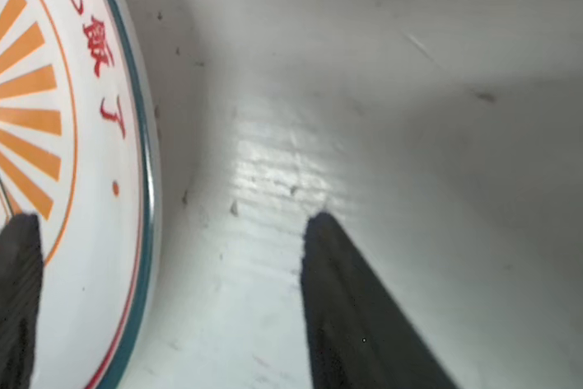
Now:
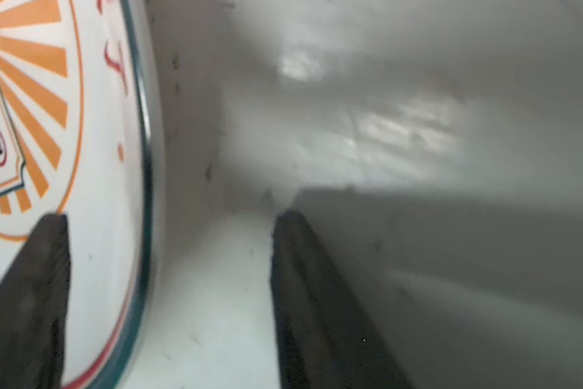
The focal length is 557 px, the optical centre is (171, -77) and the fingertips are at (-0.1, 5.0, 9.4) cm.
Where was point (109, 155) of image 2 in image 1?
[103, 195]
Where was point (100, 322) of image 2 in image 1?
[91, 352]
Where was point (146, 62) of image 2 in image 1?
[148, 108]
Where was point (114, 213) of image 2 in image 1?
[108, 244]
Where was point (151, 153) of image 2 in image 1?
[149, 183]
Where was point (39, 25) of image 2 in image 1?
[34, 93]
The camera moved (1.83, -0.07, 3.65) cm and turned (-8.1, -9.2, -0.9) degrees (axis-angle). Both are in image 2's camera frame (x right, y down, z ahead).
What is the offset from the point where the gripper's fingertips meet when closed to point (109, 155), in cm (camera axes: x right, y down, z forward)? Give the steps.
Same point in image 1: (103, 195)
Lens distortion: small
Without the rotation = (103, 195) rotated by (8.1, 9.2, 0.9) degrees = (191, 101)
Parallax in x = 191 − 109 = 82 px
Pixels from centre = 191 − 171 = 20 px
Depth = (focal length × move right − pixels from centre × move ahead) ÷ parallax = (557 × 1.83 − 20 × 3.65) ÷ 82 = (1019.31 − 73) ÷ 82 = 946.31 ÷ 82 = 11.5 cm
Right of the camera ≈ -1.3 cm
Down from the camera ≈ 4.5 cm
Offset = (right, down, depth) − fingertips = (-1.3, 4.5, 11.5) − (-0.1, 5.0, 9.4) = (-1.2, -0.5, 2.1) cm
Would closing now pinch that exact spot? no
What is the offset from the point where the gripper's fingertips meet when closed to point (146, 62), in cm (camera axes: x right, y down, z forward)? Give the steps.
Same point in image 1: (148, 108)
Lens distortion: small
Without the rotation = (148, 108) rotated by (8.1, 9.2, 0.9) degrees = (235, 25)
Parallax in x = 235 − 146 = 89 px
Pixels from centre = 235 − 171 = 64 px
Depth = (focal length × move right − pixels from centre × move ahead) ÷ parallax = (557 × 1.83 − 64 × 3.65) ÷ 89 = (1019.31 − 233.6) ÷ 89 = 785.71 ÷ 89 = 8.8 cm
Right of the camera = (x − centre x) × depth ÷ focal length = (146 − 171) × 8.8 ÷ 557 = -0.4 cm
Down from the camera = (y − centre y) × depth ÷ focal length = (62 − (-77)) × 8.8 ÷ 557 = 2.2 cm
Offset = (right, down, depth) − fingertips = (-0.4, 2.2, 8.8) − (-0.1, 5.0, 9.4) = (-0.3, -2.8, -0.6) cm
Would closing now pinch that exact spot? no
